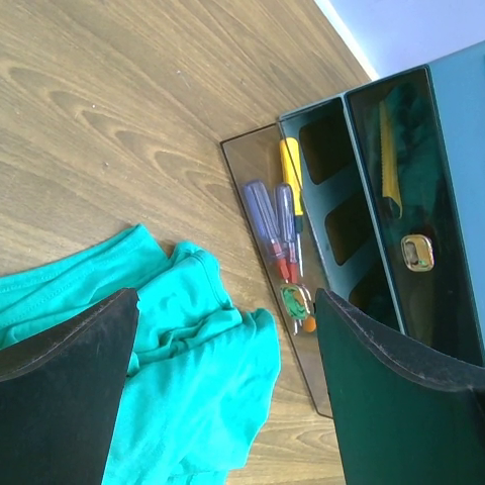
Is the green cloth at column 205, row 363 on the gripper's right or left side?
left
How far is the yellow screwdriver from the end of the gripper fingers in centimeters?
31.0
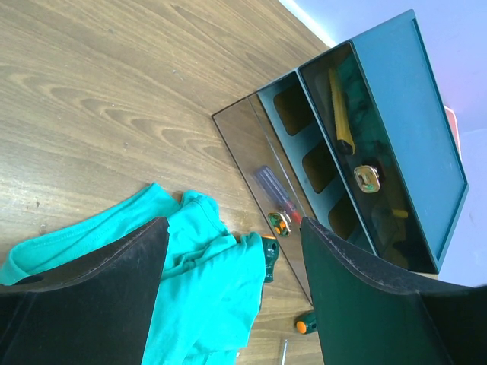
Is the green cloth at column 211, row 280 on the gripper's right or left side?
left
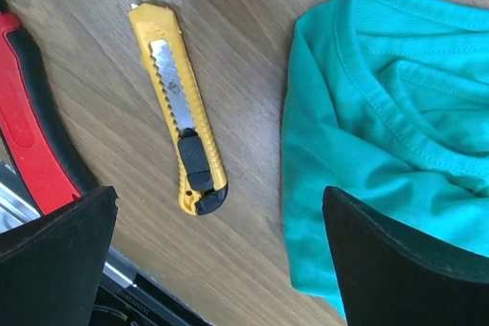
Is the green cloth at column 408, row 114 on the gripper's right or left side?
right
